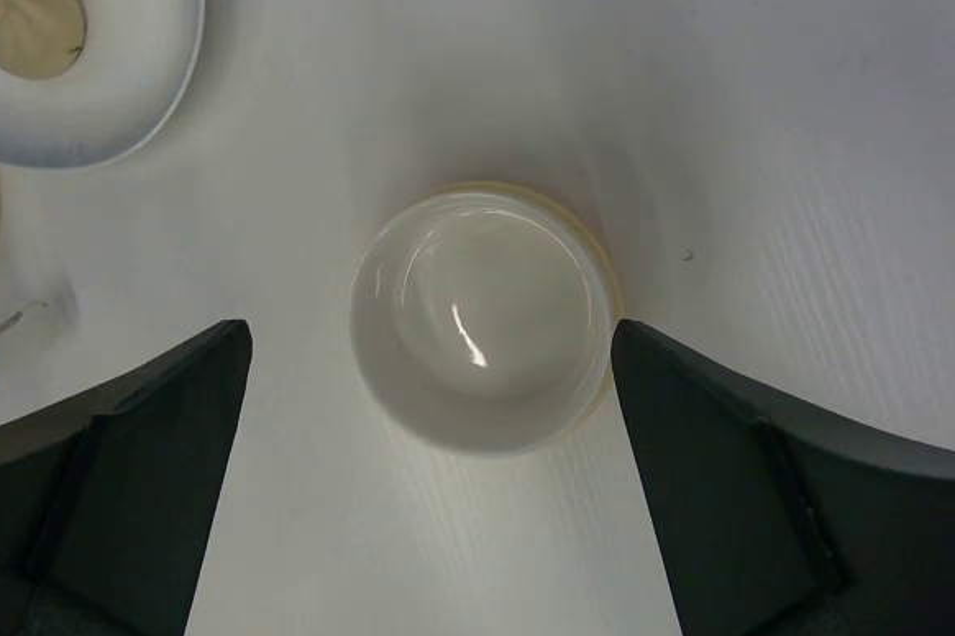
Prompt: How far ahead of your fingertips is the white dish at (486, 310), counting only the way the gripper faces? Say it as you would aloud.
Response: nine centimetres

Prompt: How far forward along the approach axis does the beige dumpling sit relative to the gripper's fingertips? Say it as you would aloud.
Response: twenty-two centimetres

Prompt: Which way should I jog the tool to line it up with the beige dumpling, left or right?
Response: left

